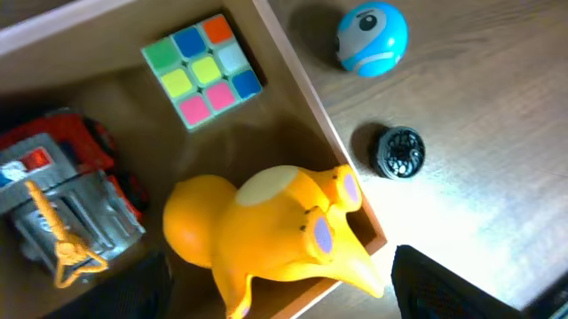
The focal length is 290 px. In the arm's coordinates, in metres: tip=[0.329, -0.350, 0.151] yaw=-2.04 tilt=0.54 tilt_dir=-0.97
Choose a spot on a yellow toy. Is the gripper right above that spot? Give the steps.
Yellow toy: pixel (267, 230)
Spot straight below the gripper: (256, 230)
Error right in the image ≈ 0.005 m
Error up in the image ≈ 0.000 m
Image right, in the arm's axes = (cos(yaw), sin(yaw)) = (cos(-2.04), sin(-2.04)) = (-0.452, -0.892)
Image up, in the arm's axes = (-sin(yaw), cos(yaw)) = (0.892, -0.452)
Move = error right × image right + error up × image up = 0.005 × (-0.452, -0.892) + 0.000 × (0.892, -0.452) = (-0.002, -0.004) m
Target = tip + move = (0.329, -0.350) + (-0.002, -0.004) = (0.327, -0.354) m
Distance to move = √((-0.002)² + (-0.004)²) = 0.004 m
Lined up (within 0.02 m)? 0.004 < 0.02, so yes
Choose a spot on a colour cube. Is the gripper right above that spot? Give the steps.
Colour cube: pixel (198, 62)
Spot straight below the gripper: (256, 230)
Error right in the image ≈ -0.029 m
Error up in the image ≈ 0.097 m
Image right, in the arm's axes = (cos(yaw), sin(yaw)) = (cos(-2.04), sin(-2.04)) = (-0.452, -0.892)
Image up, in the arm's axes = (-sin(yaw), cos(yaw)) = (0.892, -0.452)
Move = error right × image right + error up × image up = -0.029 × (-0.452, -0.892) + 0.097 × (0.892, -0.452) = (0.100, -0.018) m
Target = tip + move = (0.329, -0.350) + (0.100, -0.018) = (0.429, -0.368) m
Distance to move = √(0.100² + (-0.018)²) = 0.102 m
Lined up (within 0.02 m)? 0.102 ≥ 0.02, so no
